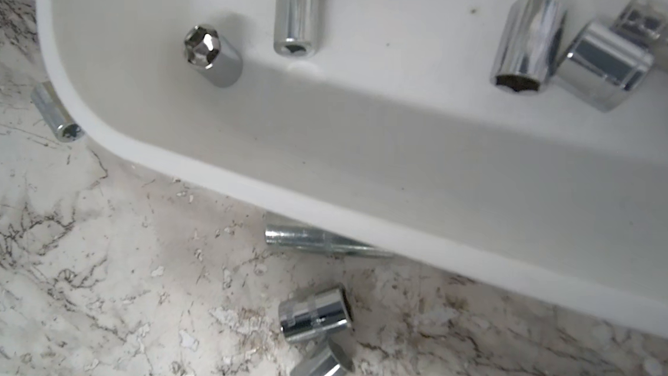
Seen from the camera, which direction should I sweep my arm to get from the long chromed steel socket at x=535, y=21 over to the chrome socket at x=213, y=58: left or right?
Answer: Left.
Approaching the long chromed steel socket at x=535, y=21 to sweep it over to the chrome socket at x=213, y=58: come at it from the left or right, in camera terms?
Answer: Right.
